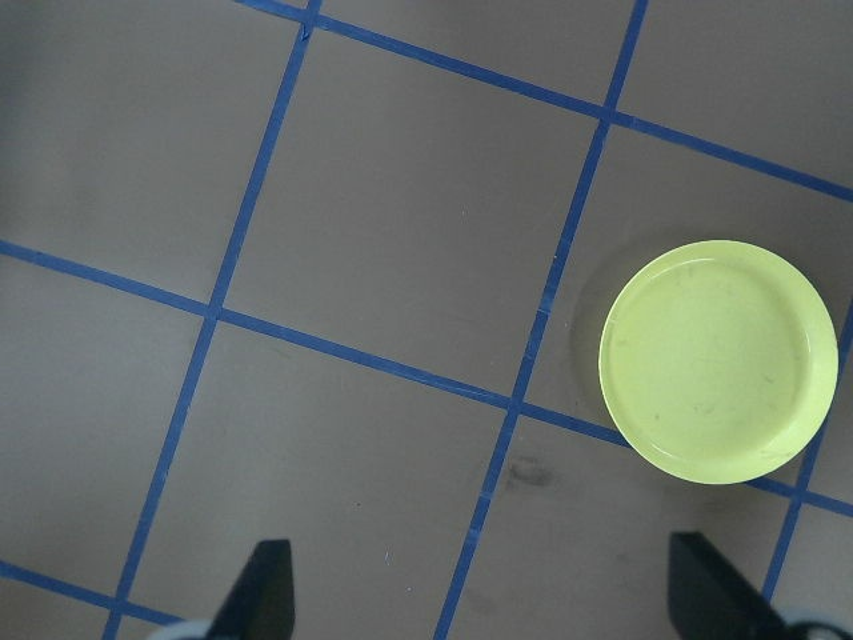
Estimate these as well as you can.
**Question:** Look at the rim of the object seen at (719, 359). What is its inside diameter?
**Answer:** roughly 17.1 cm

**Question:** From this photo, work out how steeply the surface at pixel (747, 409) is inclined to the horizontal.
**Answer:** roughly 1°

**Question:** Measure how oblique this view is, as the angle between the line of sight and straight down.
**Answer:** roughly 1°

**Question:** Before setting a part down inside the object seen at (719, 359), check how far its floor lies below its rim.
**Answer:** roughly 1.1 cm

